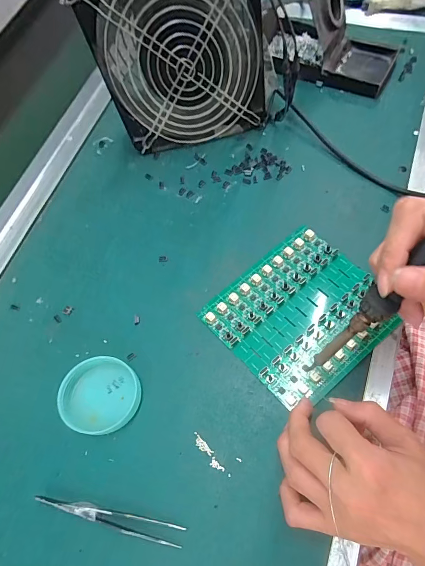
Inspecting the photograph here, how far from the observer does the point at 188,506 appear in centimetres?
22.8

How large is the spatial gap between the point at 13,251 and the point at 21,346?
111 millimetres

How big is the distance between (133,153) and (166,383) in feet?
0.91

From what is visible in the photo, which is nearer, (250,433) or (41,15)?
(250,433)

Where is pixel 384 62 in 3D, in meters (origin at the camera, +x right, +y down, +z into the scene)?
(0.212, -0.246, 0.448)

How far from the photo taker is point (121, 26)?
1.147 feet

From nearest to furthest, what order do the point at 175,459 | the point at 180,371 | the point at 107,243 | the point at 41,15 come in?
the point at 175,459 < the point at 180,371 < the point at 107,243 < the point at 41,15

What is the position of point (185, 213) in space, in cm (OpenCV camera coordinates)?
(-2.1, -6.1, 39.0)

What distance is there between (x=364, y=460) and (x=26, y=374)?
0.30 meters

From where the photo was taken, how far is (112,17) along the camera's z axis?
0.34m

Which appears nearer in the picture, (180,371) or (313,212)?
(180,371)

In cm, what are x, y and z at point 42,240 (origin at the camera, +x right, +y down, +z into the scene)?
(-16.9, -3.1, 40.2)

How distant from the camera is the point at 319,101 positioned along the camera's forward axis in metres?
0.44

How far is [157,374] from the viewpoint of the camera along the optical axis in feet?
0.96

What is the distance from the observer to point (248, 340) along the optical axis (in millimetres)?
294

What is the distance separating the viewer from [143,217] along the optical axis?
0.40 meters

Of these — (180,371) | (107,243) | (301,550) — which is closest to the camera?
(301,550)

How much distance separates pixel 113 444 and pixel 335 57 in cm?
48.6

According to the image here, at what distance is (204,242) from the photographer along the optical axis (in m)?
0.37

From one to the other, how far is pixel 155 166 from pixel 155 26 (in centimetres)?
11.6

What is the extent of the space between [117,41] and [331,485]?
1.289ft

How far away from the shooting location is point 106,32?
0.35 m

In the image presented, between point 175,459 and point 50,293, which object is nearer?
point 175,459
